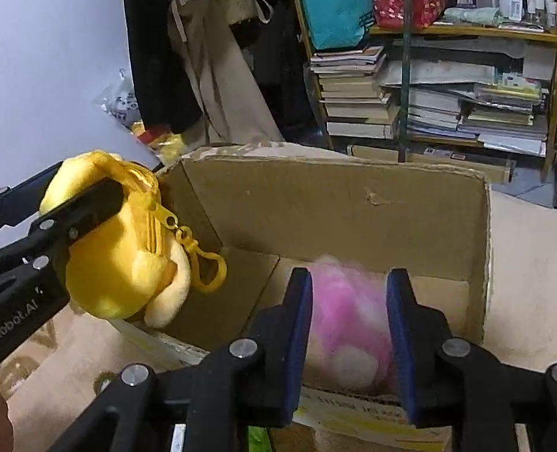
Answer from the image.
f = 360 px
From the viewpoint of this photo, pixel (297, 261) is 0.321 m away.
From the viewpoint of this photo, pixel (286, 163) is 0.254 m away.
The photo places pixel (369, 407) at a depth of 0.124 m.
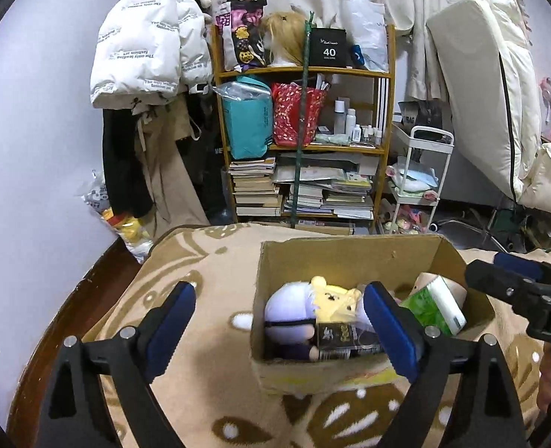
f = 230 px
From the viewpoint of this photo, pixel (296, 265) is 0.273 m away.
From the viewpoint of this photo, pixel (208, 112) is 0.959 m away.
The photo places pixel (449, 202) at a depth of 1.156 m.
